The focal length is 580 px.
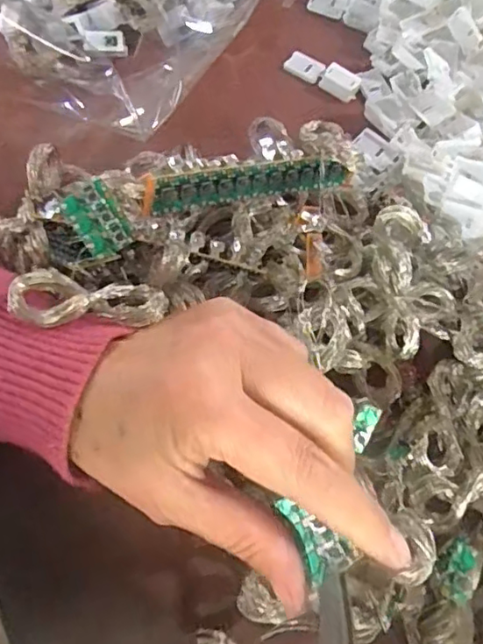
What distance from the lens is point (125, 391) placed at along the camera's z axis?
8.08 inches

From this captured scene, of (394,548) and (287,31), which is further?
(287,31)

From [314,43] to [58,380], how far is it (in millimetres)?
324

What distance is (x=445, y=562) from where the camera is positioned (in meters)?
0.259

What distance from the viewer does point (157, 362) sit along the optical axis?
0.676ft

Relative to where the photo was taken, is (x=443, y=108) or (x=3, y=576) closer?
(x=3, y=576)

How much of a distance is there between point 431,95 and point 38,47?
0.262 metres

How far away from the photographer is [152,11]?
38.0 centimetres

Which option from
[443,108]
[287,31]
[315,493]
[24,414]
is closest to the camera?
[315,493]

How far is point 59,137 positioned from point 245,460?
0.258 metres

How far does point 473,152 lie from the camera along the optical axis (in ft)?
1.119

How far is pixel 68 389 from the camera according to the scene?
8.56 inches

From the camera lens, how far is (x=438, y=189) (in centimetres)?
33.6

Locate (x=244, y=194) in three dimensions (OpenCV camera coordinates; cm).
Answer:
(0.1, -6.3, 28.1)

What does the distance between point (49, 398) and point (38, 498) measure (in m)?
0.090

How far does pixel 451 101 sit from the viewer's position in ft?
1.166

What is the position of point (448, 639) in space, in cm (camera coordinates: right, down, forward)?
(8.3, 12.5, 25.0)

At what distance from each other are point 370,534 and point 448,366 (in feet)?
0.438

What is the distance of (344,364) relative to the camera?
291 mm

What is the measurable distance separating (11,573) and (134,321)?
13.4 centimetres

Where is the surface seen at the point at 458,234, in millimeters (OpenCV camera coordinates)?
(122, -50, 322)

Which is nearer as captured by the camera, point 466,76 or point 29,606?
point 29,606

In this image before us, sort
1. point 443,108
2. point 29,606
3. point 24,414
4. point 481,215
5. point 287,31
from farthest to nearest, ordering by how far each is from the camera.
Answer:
point 287,31
point 443,108
point 481,215
point 29,606
point 24,414
